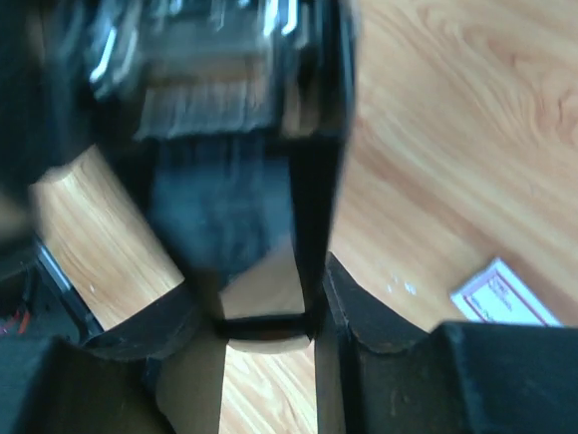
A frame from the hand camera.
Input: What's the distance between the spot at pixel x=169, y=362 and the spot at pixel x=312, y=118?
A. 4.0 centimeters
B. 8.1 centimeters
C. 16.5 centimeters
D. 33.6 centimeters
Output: A
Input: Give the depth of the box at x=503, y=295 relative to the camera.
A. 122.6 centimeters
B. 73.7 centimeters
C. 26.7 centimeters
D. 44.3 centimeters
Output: C
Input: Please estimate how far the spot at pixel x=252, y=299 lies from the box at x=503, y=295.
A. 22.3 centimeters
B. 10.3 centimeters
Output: A
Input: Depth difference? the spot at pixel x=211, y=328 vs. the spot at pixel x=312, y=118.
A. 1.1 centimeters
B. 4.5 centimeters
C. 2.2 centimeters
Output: B
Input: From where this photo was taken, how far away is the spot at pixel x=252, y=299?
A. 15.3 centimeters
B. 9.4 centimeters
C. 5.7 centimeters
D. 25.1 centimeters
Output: B
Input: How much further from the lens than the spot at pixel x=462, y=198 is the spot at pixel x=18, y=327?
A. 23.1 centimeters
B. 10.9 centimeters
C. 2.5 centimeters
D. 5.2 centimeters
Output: B
